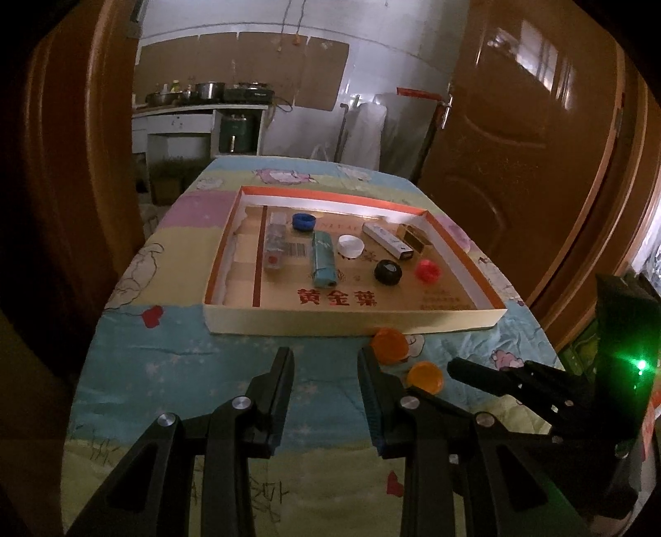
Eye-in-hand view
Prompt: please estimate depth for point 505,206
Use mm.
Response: 601 millimetres

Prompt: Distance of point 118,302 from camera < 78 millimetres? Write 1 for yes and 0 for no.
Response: 0

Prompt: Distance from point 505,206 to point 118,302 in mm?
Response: 884 millimetres

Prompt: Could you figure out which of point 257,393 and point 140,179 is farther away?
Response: Point 140,179

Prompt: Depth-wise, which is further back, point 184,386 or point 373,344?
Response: Point 373,344

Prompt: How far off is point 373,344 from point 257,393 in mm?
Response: 126 millimetres

